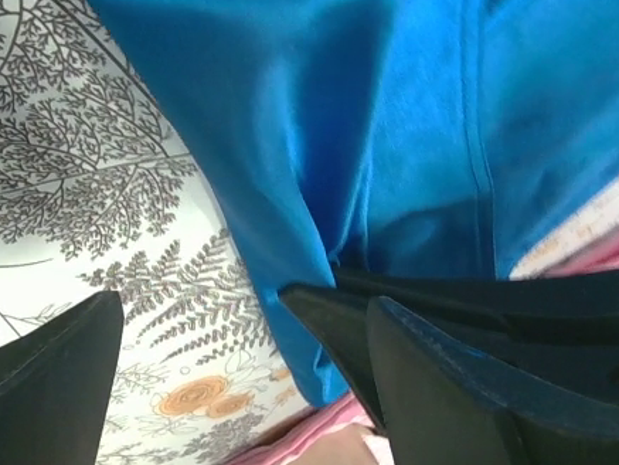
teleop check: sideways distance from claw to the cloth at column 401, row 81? 4.5 cm to the right
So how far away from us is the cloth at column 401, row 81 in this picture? roughly 15.9 cm
